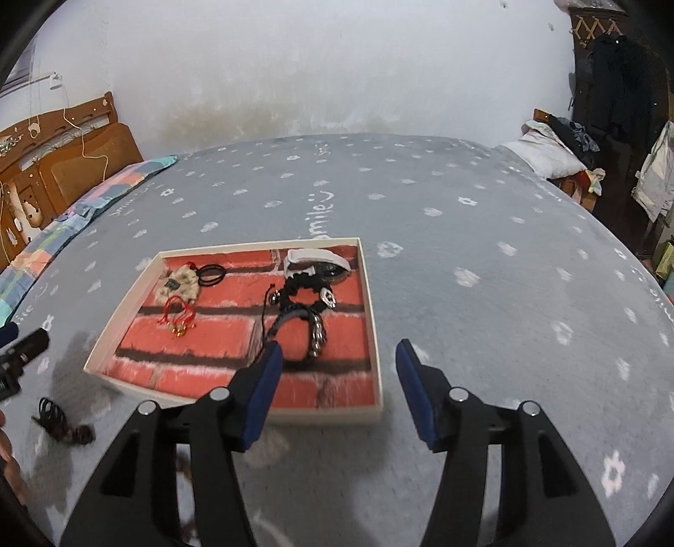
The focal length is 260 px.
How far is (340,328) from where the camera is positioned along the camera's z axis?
0.891 ft

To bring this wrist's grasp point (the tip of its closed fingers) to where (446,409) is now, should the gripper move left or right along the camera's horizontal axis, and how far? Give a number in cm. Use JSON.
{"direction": "right", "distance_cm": 3.4}

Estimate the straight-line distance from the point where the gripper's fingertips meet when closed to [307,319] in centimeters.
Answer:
15.7

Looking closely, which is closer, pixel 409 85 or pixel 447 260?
pixel 447 260

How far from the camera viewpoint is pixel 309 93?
1099 mm

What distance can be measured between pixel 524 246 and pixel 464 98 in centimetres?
122.5

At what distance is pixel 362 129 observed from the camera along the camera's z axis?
4.052ft

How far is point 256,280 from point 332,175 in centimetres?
44.6

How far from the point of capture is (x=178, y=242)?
441 millimetres

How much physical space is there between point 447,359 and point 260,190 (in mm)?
582

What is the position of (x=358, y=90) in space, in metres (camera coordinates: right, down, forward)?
(0.108, -0.961, 1.090)

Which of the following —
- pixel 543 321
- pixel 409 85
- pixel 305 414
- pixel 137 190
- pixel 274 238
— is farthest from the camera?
pixel 409 85

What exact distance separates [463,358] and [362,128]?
1332 mm

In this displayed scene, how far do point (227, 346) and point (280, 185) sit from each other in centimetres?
49.5

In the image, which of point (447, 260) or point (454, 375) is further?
point (447, 260)

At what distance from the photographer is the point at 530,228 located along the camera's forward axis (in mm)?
436

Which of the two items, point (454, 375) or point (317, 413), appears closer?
point (317, 413)

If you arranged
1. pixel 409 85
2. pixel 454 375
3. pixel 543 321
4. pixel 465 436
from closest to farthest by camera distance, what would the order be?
pixel 465 436 → pixel 454 375 → pixel 543 321 → pixel 409 85

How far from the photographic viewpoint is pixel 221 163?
92.0 centimetres

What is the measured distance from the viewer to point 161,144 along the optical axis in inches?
46.63

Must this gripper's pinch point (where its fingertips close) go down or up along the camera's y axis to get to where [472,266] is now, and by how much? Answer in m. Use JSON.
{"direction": "up", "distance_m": 0.050}

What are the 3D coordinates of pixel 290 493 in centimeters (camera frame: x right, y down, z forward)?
(-3.4, 16.1, 14.0)

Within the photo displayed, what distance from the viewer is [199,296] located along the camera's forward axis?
319 mm

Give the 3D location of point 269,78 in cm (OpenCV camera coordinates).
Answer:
(-35.1, -103.0, 102.6)

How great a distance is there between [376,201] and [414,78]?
1.07 meters

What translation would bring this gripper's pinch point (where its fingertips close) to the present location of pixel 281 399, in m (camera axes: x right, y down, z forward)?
(-0.051, 0.073, 0.079)

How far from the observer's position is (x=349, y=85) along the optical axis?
1.07 metres
